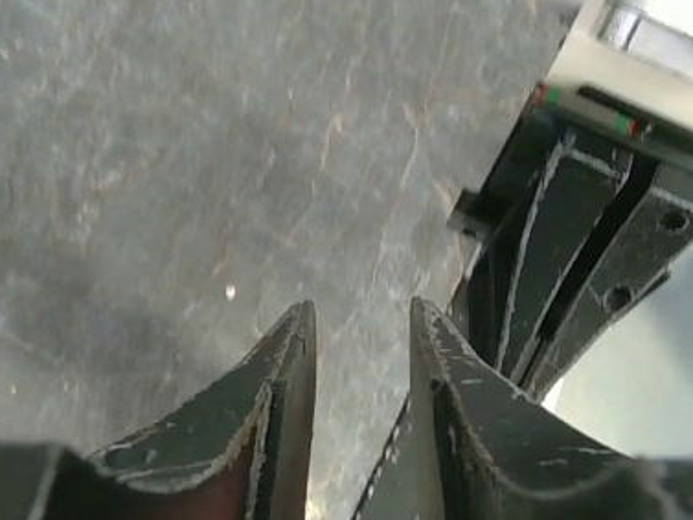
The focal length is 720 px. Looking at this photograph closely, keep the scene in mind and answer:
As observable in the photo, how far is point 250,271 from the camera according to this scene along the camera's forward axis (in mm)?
474

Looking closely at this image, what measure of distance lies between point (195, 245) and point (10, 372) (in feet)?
0.42

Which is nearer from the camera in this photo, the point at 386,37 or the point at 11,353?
the point at 11,353

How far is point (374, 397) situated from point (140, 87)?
0.26m

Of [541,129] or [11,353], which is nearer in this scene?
[541,129]

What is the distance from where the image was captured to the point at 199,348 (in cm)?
44.4

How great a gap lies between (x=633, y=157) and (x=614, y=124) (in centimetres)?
1.1

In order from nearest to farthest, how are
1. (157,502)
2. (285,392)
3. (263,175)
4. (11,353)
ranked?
(157,502)
(285,392)
(11,353)
(263,175)

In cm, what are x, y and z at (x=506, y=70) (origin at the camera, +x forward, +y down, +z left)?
(66.5, -17.8, -15.1)

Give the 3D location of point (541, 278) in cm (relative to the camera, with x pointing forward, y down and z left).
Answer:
(23.1, 0.6, -6.3)

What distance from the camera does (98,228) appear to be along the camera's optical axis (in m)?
0.43

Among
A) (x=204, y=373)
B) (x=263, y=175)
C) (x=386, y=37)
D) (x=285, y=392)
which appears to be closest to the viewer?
(x=285, y=392)

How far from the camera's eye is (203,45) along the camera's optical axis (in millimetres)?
490

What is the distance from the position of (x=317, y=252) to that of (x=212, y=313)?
0.09m

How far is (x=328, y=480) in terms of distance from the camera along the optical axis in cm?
47.3

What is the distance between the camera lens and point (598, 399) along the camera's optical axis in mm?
629

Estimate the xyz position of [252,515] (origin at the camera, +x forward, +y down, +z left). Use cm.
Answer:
(6.8, 2.3, 0.9)

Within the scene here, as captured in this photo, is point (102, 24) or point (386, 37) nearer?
point (102, 24)

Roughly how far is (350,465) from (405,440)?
0.159ft

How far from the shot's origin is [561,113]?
21.1 cm

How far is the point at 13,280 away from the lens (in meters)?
0.40

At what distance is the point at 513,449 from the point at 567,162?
151 mm

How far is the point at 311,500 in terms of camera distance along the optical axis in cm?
46.3
